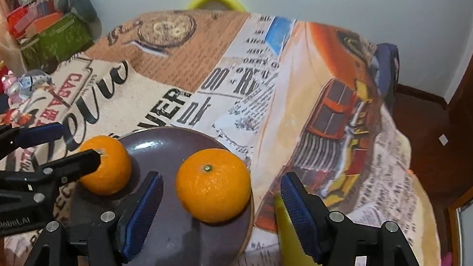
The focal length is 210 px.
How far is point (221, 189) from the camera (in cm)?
15.5
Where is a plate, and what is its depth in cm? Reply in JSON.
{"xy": [185, 253], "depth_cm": 16.0}
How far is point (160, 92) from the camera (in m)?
0.32
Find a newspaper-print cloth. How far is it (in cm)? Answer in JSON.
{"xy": [286, 92], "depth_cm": 28.2}
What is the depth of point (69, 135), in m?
0.25
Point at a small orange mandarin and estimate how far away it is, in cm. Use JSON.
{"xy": [212, 181], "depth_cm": 15.8}
